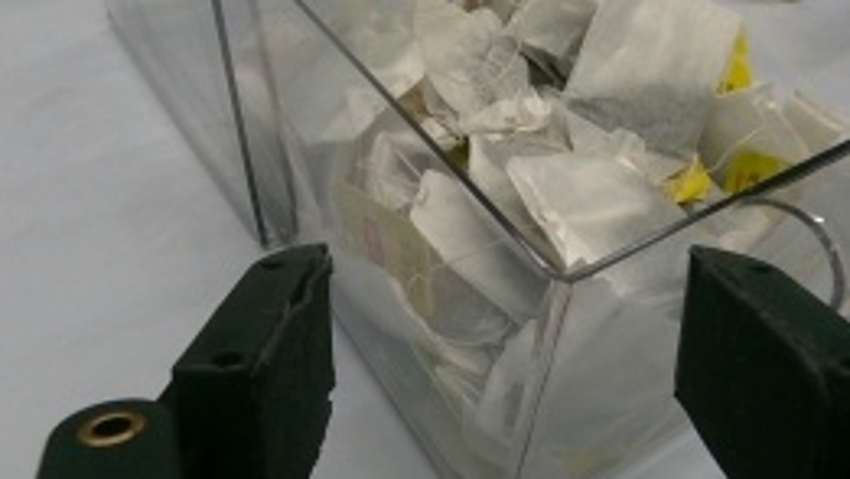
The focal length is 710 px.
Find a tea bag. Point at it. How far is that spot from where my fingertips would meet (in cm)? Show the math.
Where the fingertips would meet: at (500, 304), depth ≈ 11.4 cm
Tea bag: at (662, 37), depth ≈ 19.6 cm
Forward = object depth − fingertip depth = 19.6 − 11.4 = 8.2 cm
Right of the fingertips ≈ 5.2 cm
Down from the fingertips ≈ -6.9 cm
Distance = √(forward² + right² + down²) = √(8.2² + 5.2² + (-6.9)²) = 11.9 cm
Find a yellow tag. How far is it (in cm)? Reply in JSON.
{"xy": [734, 83], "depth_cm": 20.9}
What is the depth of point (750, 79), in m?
0.212
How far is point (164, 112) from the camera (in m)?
0.288
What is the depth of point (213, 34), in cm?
18.3
